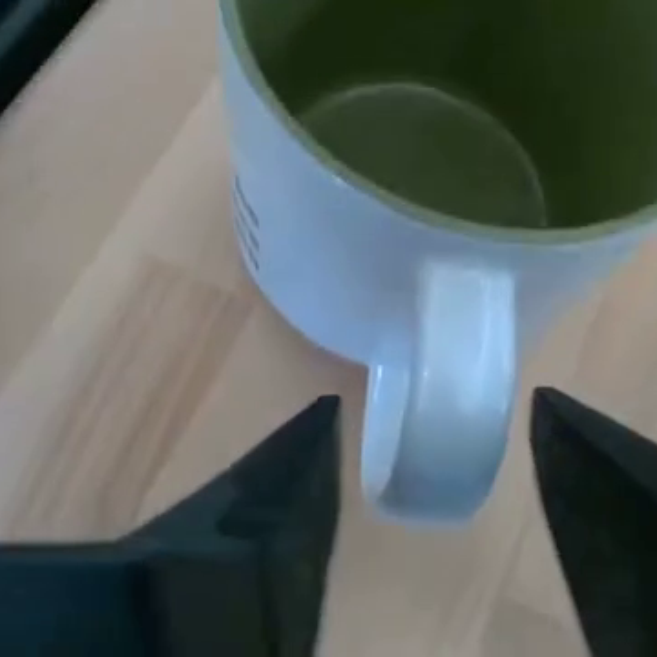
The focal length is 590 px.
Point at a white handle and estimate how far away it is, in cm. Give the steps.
Pixel: (442, 371)
Opposite edges: (427, 523), (453, 264)
Size in the image = √((453 - 427)² + (523 - 264)²) = 260 px
Physical size ≈ 4.2 cm
Depth = focal length × physical size / size in the image = 590 × 4.2 / 260 = 9.5 cm
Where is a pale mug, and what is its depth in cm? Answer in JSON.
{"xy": [475, 137], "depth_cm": 17.8}
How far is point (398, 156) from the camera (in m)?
0.174
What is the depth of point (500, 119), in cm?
17.7
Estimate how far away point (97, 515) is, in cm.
14.5
